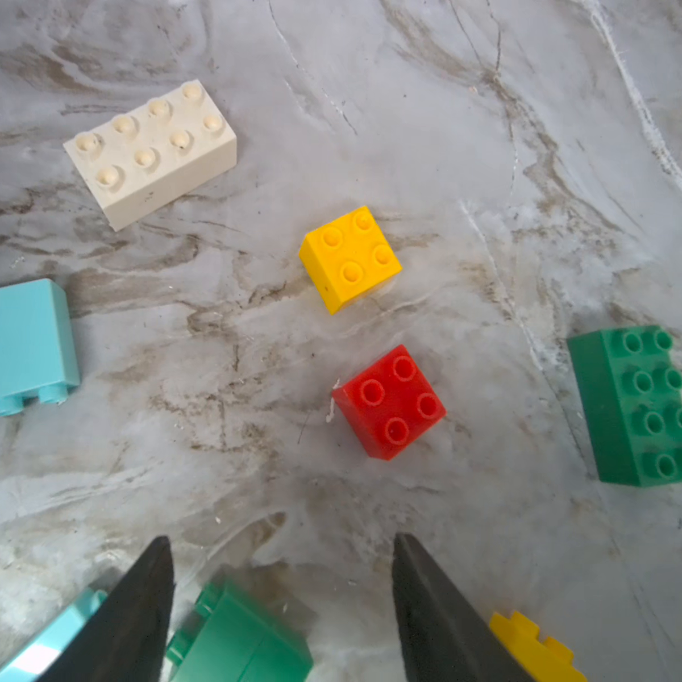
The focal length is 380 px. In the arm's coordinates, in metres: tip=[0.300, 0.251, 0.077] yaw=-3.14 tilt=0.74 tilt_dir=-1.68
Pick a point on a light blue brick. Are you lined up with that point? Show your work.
Light blue brick: pixel (18, 337)
Going straight down, the gripper lands at: (271, 516)
Offset right in the picture ≈ -0.096 m
Offset up in the picture ≈ 0.060 m
Picture right, in the arm's axes = (cos(yaw), sin(yaw)) = (cos(-3.14), sin(-3.14)) = (-1.000, -0.002)
Picture up, in the arm's axes = (-sin(yaw), cos(yaw)) = (0.002, -1.000)
Move = offset right × picture right + offset up × picture up = -0.096 × (-1.000, -0.002) + 0.060 × (0.002, -1.000) = (0.096, -0.060) m
Goal = tip + move = (0.300, 0.251) + (0.096, -0.060) = (0.396, 0.191) m
Length of the move = √(0.096² + (-0.060)²) = 0.113 m
Lined up (within 0.02 m)? 0.113 ≥ 0.02, so no
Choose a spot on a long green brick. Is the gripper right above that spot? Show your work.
Long green brick: pixel (640, 420)
Going straight down, the gripper lands at: (271, 516)
Offset right in the picture ≈ 0.153 m
Offset up in the picture ≈ 0.036 m
Picture right, in the arm's axes = (cos(yaw), sin(yaw)) = (cos(-3.14), sin(-3.14)) = (-1.000, -0.002)
Picture up, in the arm's axes = (-sin(yaw), cos(yaw)) = (0.002, -1.000)
Move = offset right × picture right + offset up × picture up = 0.153 × (-1.000, -0.002) + 0.036 × (0.002, -1.000) = (-0.153, -0.036) m
Goal = tip + move = (0.300, 0.251) + (-0.153, -0.036) = (0.147, 0.215) m
Length of the move = √((-0.153)² + (-0.036)²) = 0.157 m
Lined up (within 0.02 m)? 0.157 ≥ 0.02, so no
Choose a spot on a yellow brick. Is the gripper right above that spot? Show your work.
Yellow brick: pixel (348, 257)
Going straight down, the gripper lands at: (271, 516)
Offset right in the picture ≈ 0.029 m
Offset up in the picture ≈ 0.098 m
Picture right, in the arm's axes = (cos(yaw), sin(yaw)) = (cos(-3.14), sin(-3.14)) = (-1.000, -0.002)
Picture up, in the arm's axes = (-sin(yaw), cos(yaw)) = (0.002, -1.000)
Move = offset right × picture right + offset up × picture up = 0.029 × (-1.000, -0.002) + 0.098 × (0.002, -1.000) = (-0.029, -0.098) m
Goal = tip + move = (0.300, 0.251) + (-0.029, -0.098) = (0.271, 0.153) m
Length of the move = √((-0.029)² + (-0.098)²) = 0.102 m
Lined up (within 0.02 m)? 0.102 ≥ 0.02, so no
